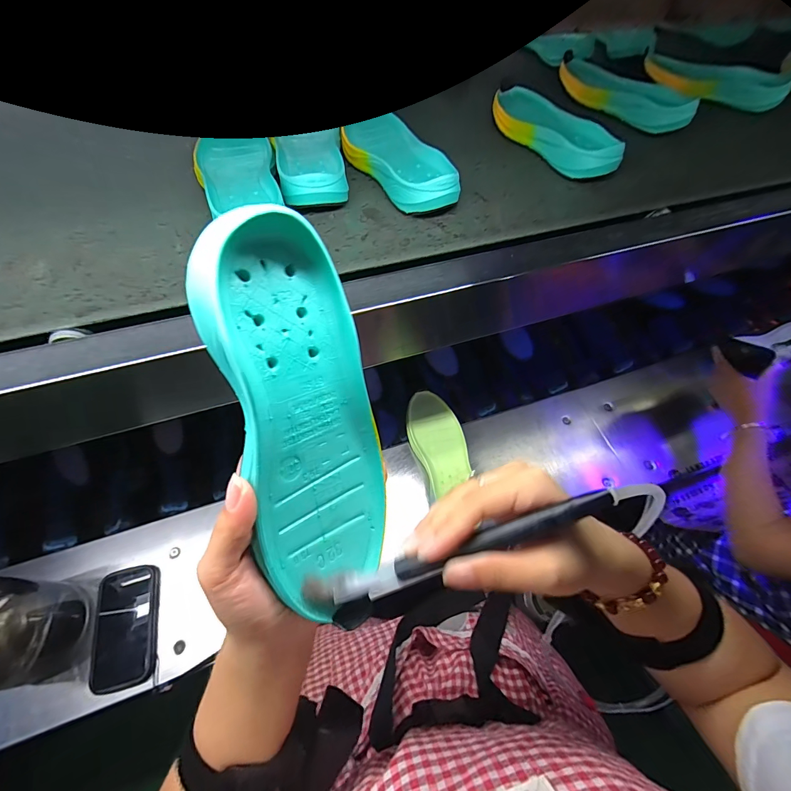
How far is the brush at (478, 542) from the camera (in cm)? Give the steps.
Edges: (302, 592), (666, 501)
Physical size across the line of sight: about 20.2 cm
Size in the image = sqrt((666 - 302)^2 + (592 - 501)^2) = 375 px
Focal length: about 360 px
Depth = focal length * physical size / size in the image = 360 * 20.2 / 375 = 19.4 cm
